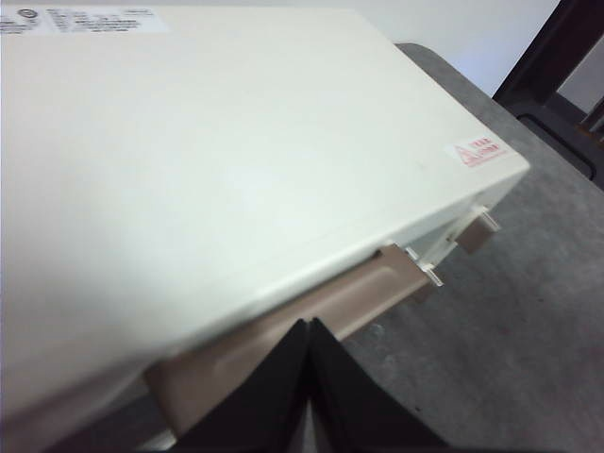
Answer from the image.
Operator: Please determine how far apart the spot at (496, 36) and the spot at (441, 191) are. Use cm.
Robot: 119.0 centimetres.
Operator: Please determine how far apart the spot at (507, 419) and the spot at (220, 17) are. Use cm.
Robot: 42.3 centimetres.
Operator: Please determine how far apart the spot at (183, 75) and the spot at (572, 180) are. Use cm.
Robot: 74.8 centimetres.
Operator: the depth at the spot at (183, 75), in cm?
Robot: 23.9 centimetres.
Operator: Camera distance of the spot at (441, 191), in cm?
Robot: 24.3 centimetres.
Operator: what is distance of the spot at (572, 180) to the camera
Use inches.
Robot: 30.0 inches.
